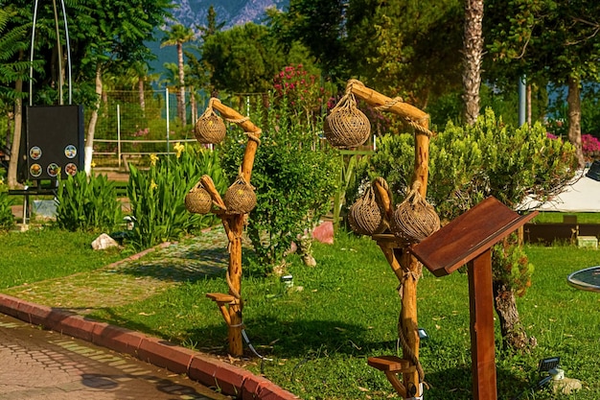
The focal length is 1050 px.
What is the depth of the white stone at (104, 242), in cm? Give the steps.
Edge pixels: (91, 246), (117, 242)
True size ≈ 35.8 cm
Size in pixels = √((117 − 91)² + (246 − 242)²) = 26 px
Distance from the camera = focal length × true size / size in pixels = 1050 × 35.8 / 26 = 1445.8 cm
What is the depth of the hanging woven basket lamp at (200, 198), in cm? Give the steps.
Edge pixels: (200, 181), (200, 214)
True size ≈ 25.3 cm
Size in pixels = 214 − 181 = 33 px
Distance from the camera = focal length × true size / size in pixels = 1050 × 25.3 / 33 = 805.0 cm
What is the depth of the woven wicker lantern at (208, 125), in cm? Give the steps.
Edge pixels: (210, 102), (210, 144)
True size ≈ 31.9 cm
Size in pixels = 144 − 102 = 42 px
Distance from the camera = focal length × true size / size in pixels = 1050 × 31.9 / 42 = 797.5 cm
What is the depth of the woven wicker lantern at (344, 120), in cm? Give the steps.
Edge pixels: (338, 102), (364, 143)
True size ≈ 28.8 cm
Size in pixels = √((364 − 338)² + (143 − 102)²) = 49 px
Distance from the camera = focal length × true size / size in pixels = 1050 × 28.8 / 49 = 617.1 cm
